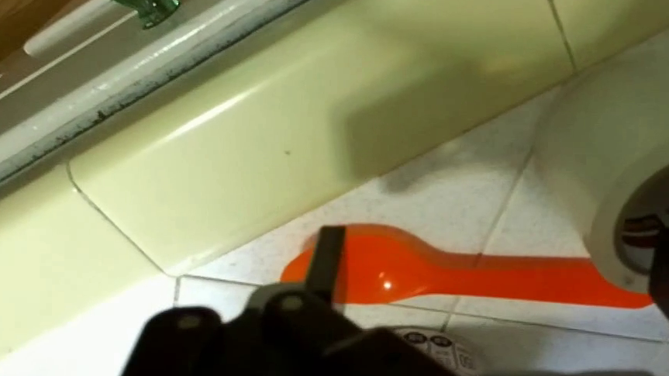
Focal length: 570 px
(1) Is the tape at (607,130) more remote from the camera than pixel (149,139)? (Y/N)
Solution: N
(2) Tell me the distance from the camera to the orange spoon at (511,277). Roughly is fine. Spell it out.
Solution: Nine inches
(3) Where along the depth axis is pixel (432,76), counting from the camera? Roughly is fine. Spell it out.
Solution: Seven inches
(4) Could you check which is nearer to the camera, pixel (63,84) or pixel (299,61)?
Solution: Pixel (299,61)
